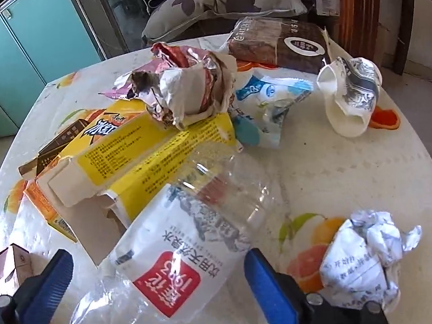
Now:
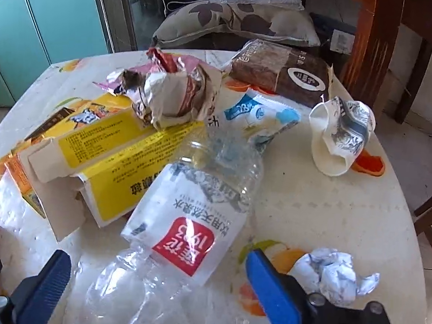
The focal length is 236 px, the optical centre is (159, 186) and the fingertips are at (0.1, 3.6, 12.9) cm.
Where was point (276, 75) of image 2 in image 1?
[274, 48]
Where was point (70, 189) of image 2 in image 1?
[99, 208]
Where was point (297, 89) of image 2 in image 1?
[298, 57]
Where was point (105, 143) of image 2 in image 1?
[128, 153]
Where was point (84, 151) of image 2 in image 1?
[107, 166]
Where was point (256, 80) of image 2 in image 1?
[256, 57]
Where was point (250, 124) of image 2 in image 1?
[262, 102]
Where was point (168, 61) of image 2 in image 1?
[177, 54]
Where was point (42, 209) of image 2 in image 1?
[72, 233]
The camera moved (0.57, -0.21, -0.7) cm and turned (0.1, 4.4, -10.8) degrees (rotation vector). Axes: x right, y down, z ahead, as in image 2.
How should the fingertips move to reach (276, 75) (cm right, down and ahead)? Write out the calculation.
In image 1: (274, 48)
Lens distortion: too large to triangulate
Estimated depth ~ 24.0 cm
Right of the camera ~ 14.3 cm
Down from the camera ~ -13.6 cm
Offset = (right, down, depth) - fingertips = (14.3, -13.6, 24.0) - (0.1, 3.6, 12.9) = (14.2, -17.2, 11.1) cm
If I closed now, would that point be between the fingertips? no
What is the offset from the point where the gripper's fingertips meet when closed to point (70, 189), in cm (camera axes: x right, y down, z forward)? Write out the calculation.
In image 1: (99, 208)
Lens distortion: small
Without the rotation = (99, 208) rotated by (-0.1, -4.4, 10.8) degrees = (76, 195)
Disparity in x = 76 - 70 = 6 px, too small to triangulate
Estimated depth ~ 15.3 cm
Right of the camera ~ -6.1 cm
Down from the camera ~ 0.2 cm
Offset = (right, down, depth) - fingertips = (-6.1, 0.2, 15.3) - (0.1, 3.6, 12.9) = (-6.2, -3.4, 2.4) cm
If I closed now, would that point be between the fingertips? no
